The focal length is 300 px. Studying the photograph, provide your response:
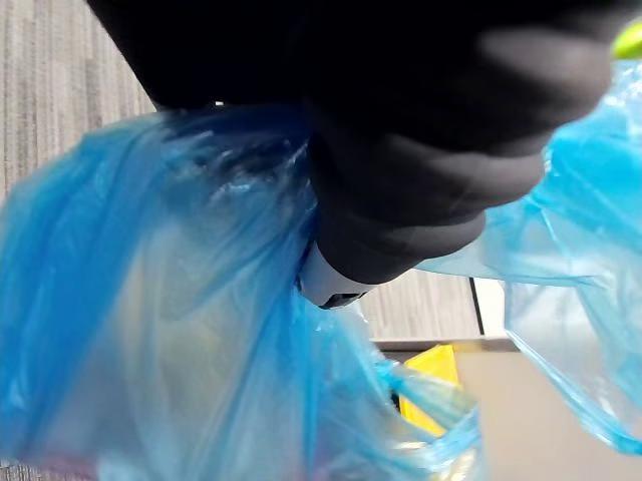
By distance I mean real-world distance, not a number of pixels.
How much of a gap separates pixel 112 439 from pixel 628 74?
225 millimetres

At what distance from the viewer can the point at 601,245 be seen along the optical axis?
10.8cm

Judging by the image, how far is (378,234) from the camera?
6.7cm

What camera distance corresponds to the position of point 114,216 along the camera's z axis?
100 millimetres

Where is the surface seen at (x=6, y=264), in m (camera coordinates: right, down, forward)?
(-0.112, 0.005, 0.103)

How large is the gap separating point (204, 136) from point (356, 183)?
2.26 inches

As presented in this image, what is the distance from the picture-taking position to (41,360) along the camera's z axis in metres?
0.108

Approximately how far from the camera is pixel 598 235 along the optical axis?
4.22 inches

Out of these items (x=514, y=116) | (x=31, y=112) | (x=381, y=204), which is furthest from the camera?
(x=31, y=112)

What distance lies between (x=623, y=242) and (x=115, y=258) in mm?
196

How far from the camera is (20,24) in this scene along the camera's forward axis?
50.5cm

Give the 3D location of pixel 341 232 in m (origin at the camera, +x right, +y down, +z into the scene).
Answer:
(0.003, -0.004, 0.072)

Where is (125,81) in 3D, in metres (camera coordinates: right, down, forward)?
(-0.424, -0.353, 0.629)

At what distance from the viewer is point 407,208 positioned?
0.060 m

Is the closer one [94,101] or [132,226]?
[132,226]

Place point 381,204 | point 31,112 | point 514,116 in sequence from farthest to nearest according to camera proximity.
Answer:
point 31,112, point 381,204, point 514,116

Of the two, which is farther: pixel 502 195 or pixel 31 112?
pixel 31 112

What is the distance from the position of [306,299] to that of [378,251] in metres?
0.044

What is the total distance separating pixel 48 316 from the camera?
10.7 centimetres

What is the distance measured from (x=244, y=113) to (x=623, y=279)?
17.1cm

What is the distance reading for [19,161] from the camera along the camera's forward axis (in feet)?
1.603

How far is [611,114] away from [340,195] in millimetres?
102

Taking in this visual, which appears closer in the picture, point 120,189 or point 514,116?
point 514,116
